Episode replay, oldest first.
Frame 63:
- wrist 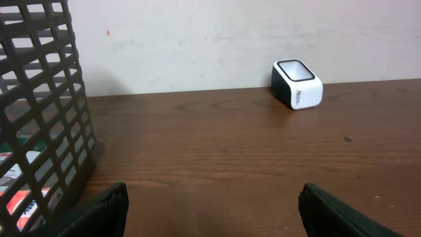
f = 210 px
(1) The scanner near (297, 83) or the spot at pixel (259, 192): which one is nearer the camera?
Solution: the spot at pixel (259, 192)
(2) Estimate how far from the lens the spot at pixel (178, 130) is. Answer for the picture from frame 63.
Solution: approx. 439 millimetres
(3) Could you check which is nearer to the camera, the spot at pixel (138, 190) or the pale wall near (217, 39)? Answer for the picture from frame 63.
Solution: the spot at pixel (138, 190)
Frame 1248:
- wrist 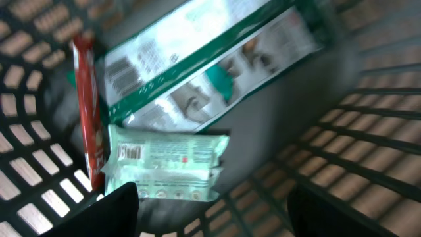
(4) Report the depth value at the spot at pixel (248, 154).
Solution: approx. 274 millimetres
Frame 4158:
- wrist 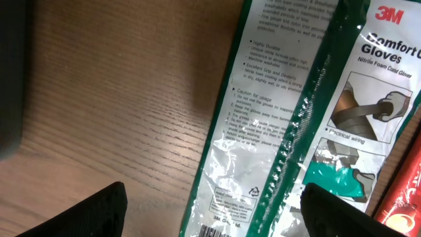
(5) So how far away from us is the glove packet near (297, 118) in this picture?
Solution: approx. 149 millimetres
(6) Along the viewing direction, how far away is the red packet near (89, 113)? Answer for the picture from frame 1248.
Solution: approx. 228 millimetres
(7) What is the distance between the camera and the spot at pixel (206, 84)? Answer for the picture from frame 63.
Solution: approx. 607 millimetres
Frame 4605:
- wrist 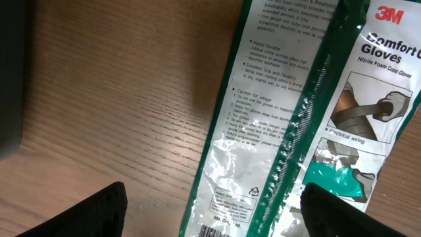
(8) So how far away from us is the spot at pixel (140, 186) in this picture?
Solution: approx. 186 millimetres
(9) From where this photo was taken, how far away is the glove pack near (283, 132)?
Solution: approx. 152 millimetres
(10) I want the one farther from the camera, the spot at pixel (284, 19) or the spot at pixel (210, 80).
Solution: the spot at pixel (210, 80)
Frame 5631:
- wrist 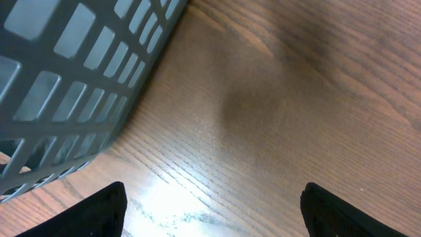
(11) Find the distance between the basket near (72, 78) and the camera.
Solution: approx. 117 millimetres
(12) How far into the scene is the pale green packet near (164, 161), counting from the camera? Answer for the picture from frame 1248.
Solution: approx. 246 millimetres
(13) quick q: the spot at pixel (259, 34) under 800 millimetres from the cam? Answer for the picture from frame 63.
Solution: yes
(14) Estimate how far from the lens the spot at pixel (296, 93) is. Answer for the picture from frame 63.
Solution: approx. 473 millimetres
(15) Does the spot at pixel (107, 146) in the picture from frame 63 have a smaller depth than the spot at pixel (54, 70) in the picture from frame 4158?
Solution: no
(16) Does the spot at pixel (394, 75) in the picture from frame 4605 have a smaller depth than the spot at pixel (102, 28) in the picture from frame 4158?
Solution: yes
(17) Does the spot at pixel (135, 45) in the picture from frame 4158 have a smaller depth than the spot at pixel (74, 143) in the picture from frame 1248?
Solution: yes
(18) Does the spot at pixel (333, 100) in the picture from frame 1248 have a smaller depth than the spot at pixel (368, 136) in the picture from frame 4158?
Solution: no
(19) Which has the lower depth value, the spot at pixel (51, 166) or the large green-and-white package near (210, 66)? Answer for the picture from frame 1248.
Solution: the spot at pixel (51, 166)
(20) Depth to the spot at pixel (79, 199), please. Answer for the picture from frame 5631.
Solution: approx. 243 millimetres
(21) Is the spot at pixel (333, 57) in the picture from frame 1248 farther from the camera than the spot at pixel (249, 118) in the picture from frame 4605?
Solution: yes
